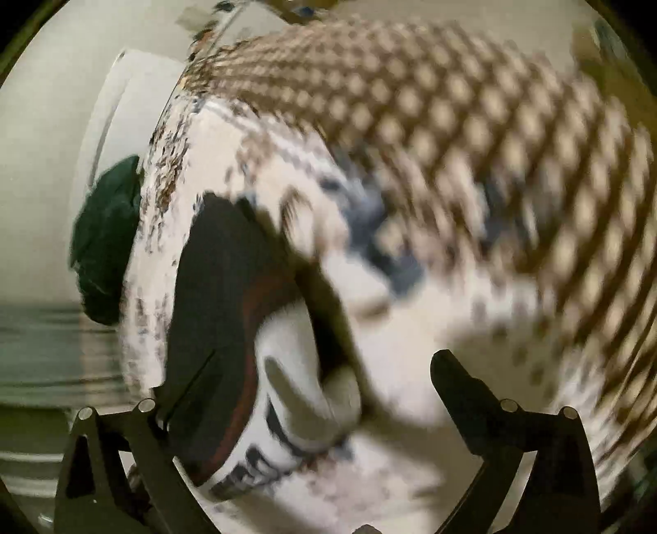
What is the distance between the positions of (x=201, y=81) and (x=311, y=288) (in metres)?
0.864

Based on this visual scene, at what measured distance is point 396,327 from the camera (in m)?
0.187

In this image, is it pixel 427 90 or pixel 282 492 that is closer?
pixel 427 90

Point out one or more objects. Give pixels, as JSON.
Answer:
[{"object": "dark green pillow", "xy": [107, 242]}, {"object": "sweater", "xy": [221, 287]}]

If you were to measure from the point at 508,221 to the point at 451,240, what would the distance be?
45 millimetres

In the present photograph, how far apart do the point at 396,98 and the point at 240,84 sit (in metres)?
0.365

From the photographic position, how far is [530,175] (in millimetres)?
122

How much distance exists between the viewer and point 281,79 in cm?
28.4

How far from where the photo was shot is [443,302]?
0.543ft

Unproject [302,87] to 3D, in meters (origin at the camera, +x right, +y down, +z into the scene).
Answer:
(-0.033, -0.249, 0.258)

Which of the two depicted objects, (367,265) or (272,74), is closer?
(367,265)

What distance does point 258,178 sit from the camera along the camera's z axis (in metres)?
0.303

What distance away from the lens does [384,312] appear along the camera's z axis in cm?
19.4

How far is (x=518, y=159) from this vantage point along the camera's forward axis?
12.6 centimetres

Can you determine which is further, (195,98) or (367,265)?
(195,98)

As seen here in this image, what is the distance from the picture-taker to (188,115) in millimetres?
580

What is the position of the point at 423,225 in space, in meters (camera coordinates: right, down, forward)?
(0.071, -0.040, 0.175)

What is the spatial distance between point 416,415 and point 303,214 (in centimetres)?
21.5
